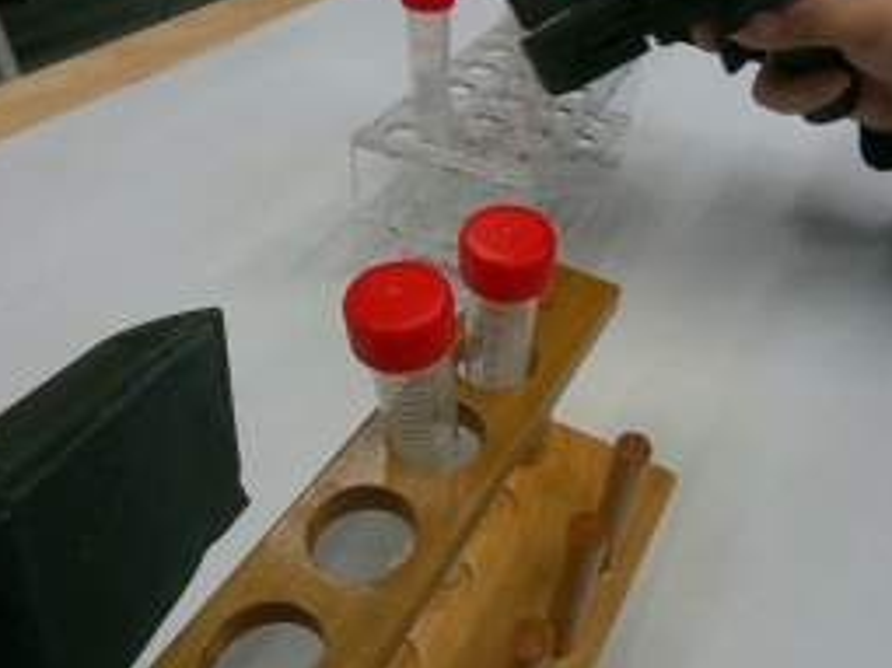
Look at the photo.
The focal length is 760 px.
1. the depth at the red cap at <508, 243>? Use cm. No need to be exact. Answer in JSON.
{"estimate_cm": 16}
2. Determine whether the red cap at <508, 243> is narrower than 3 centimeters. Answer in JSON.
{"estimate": true}
